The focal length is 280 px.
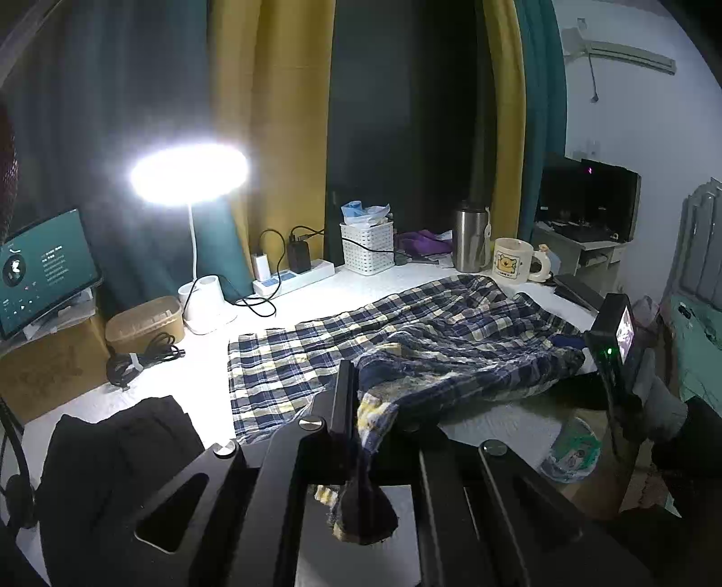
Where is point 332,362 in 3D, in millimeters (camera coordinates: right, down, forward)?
(-38, 90, 381)

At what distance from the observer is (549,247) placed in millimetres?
1085

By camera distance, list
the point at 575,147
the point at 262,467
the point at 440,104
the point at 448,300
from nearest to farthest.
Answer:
the point at 262,467, the point at 448,300, the point at 440,104, the point at 575,147

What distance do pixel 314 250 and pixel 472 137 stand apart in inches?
27.22

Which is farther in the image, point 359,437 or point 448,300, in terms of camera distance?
point 448,300

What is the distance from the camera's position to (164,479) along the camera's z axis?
0.187 meters

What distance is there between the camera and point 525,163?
823mm

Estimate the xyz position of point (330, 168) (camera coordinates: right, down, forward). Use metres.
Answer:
(-0.073, -0.326, 0.642)

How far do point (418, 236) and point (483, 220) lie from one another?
0.615 ft

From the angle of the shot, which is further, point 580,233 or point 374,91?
point 580,233

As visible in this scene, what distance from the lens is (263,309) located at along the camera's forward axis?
0.531 m

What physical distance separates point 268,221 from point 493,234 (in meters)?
0.749

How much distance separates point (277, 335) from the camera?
0.437 meters

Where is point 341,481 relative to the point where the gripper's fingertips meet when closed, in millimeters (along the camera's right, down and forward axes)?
(-5, 18, -63)

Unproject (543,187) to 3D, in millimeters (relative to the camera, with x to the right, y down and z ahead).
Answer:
(945, -571, 1111)

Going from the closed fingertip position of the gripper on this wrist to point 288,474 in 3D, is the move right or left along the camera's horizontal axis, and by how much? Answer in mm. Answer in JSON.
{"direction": "left", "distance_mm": 17}

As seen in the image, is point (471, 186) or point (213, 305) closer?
point (213, 305)

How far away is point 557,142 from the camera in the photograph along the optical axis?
42.54 inches

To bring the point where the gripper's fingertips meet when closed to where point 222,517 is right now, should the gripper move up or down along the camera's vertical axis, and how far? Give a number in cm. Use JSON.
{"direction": "down", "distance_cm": 1.7}

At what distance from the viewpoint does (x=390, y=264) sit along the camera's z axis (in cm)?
67.7

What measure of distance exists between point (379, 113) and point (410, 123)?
12.1cm

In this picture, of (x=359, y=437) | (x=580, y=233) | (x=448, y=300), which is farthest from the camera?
(x=580, y=233)

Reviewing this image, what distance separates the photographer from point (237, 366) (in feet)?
1.207

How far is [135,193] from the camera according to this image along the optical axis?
0.341 meters

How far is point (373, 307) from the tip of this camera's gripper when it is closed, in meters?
0.364

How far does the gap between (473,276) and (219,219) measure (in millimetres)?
507

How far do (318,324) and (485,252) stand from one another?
40.5 centimetres
